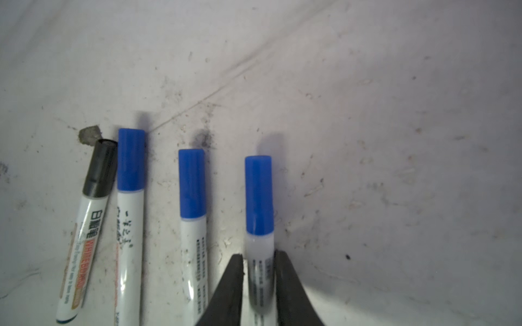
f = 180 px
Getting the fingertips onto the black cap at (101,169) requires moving 10cm left, 3cm up and 4cm forward.
